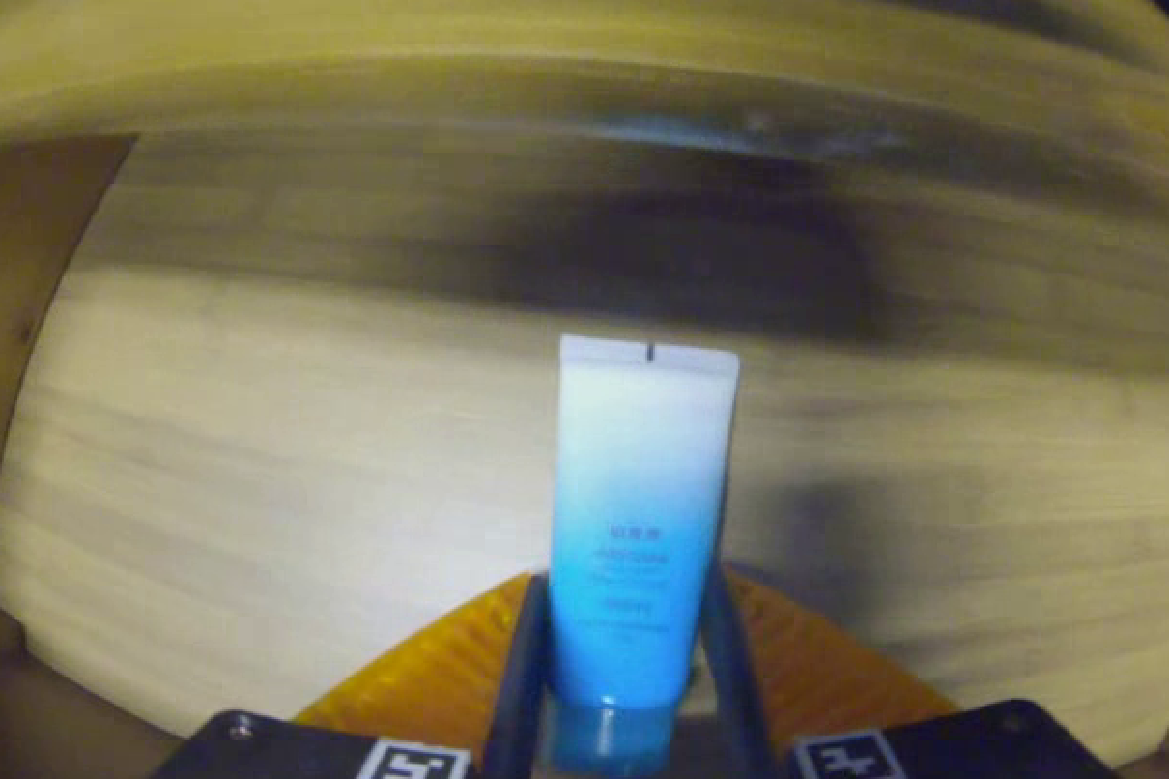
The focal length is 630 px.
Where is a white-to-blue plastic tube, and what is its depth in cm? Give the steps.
Location: (638, 526)
Edge pixels: (550, 553), (708, 568)
Size in pixels = √((708 − 550)² + (568 − 553)²) = 159 px
Physical size ≈ 3.3 cm
Distance = focal length × physical size / size in pixels = 630 × 3.3 / 159 = 13.1 cm
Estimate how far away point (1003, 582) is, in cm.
15.0
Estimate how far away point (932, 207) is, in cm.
19.6
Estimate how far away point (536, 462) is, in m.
0.167
